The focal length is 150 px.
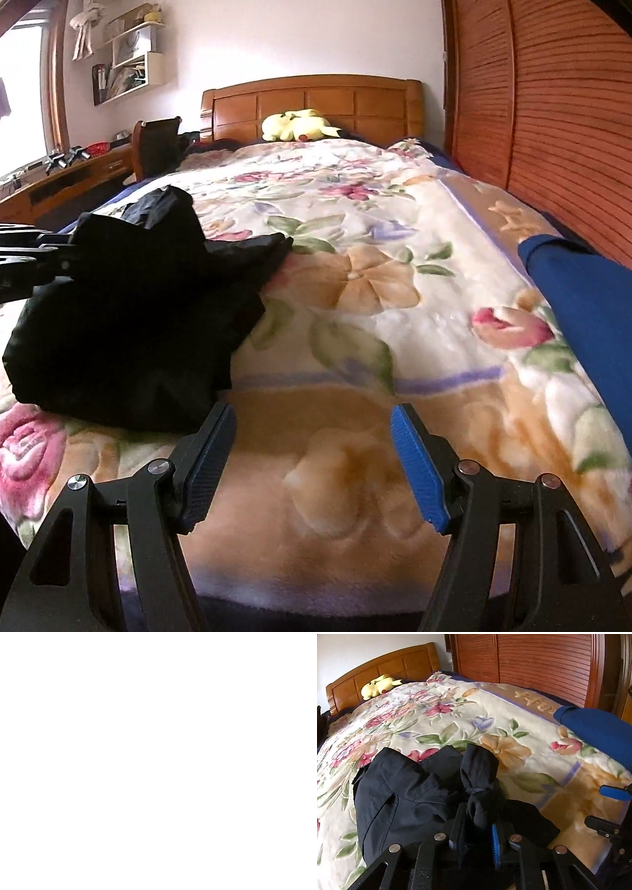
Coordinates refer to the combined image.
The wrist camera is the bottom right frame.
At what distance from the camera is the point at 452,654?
1241 millimetres

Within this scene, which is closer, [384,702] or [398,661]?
[384,702]

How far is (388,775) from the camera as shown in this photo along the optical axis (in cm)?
17.7

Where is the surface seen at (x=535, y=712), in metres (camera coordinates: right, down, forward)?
(0.207, -0.174, 0.465)

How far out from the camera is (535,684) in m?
0.686

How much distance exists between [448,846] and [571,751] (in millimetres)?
356

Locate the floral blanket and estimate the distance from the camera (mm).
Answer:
(459, 724), 488 mm

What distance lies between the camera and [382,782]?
17.6 centimetres

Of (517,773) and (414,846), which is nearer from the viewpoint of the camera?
(414,846)

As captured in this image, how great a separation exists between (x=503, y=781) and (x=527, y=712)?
30.7cm

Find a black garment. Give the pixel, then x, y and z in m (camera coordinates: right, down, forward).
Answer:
(398, 792), at (-0.091, 0.034, 0.159)

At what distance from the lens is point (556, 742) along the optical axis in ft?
1.154

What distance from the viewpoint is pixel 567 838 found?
16.6cm

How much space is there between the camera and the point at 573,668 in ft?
1.475

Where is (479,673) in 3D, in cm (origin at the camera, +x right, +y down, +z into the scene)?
(4.0, -74.3, 109.9)

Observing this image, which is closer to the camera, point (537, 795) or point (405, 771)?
point (405, 771)

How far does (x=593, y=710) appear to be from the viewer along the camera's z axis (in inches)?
12.69

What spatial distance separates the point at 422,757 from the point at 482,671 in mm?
1005

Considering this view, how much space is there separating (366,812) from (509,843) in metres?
0.189
